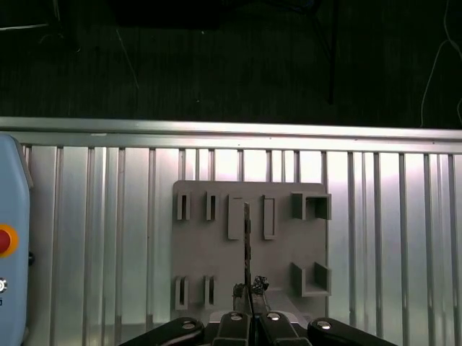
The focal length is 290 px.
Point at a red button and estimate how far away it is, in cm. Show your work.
Position in the image: (5, 241)
Edges: (5, 231), (5, 251)
Size in the image = 251 - 231 = 20 px
True size ≈ 2.2 cm
Distance = focal length · true size / size in the image = 290 · 2.2 / 20 = 31.9 cm
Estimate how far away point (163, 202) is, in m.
0.38
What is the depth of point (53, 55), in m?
1.14
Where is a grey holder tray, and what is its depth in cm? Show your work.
Position in the image: (289, 213)
Edges: (171, 251), (325, 252)
Size in the image = √((325 - 171)² + (252 - 251)²) = 154 px
True size ≈ 20.8 cm
Distance = focal length · true size / size in the image = 290 · 20.8 / 154 = 39.2 cm
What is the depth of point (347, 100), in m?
1.25
